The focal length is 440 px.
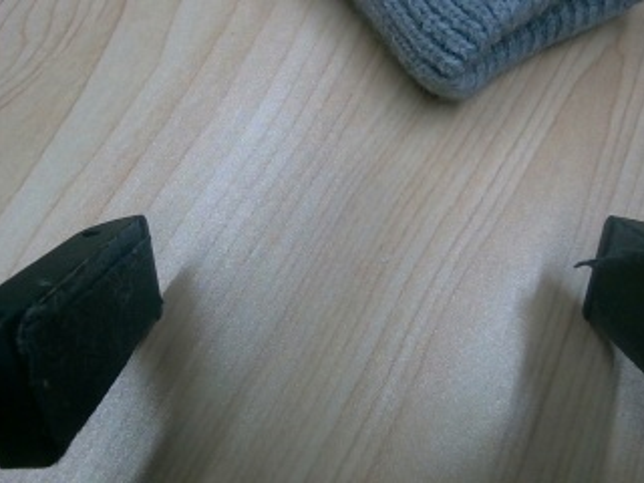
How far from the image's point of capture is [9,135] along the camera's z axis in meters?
0.12

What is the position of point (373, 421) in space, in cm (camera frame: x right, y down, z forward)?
(1.0, 3.6, 8.6)

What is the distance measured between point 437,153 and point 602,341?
5.7 cm

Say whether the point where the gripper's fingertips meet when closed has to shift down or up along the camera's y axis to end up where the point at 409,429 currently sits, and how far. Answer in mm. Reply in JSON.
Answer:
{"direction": "down", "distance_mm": 35}

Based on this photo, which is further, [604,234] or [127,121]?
[127,121]

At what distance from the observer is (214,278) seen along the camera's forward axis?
3.89 inches

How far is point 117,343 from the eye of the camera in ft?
0.24

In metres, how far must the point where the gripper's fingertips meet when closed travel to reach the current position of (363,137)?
0.03

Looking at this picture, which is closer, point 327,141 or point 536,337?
point 536,337

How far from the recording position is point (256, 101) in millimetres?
117

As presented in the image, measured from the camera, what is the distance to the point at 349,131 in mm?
113

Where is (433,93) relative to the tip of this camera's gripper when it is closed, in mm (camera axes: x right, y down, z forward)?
(15, -42, 6)

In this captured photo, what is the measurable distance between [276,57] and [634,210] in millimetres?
101

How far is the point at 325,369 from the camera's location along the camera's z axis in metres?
0.09

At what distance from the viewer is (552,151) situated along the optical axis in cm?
10.9

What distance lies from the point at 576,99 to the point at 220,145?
0.10m

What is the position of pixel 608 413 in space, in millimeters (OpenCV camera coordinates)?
(58, 35, 85)

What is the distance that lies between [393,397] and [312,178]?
2.12 inches

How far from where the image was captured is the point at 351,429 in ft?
0.28

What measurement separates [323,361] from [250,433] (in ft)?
0.07

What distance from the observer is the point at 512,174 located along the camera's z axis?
10.7 cm

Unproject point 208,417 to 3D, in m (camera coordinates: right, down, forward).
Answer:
(-0.023, 0.035, 0.088)

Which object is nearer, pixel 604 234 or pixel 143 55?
pixel 604 234

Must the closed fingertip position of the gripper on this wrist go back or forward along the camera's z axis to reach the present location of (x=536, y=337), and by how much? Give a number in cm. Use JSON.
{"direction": "back", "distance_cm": 2.0}

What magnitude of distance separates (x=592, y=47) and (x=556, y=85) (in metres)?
0.02
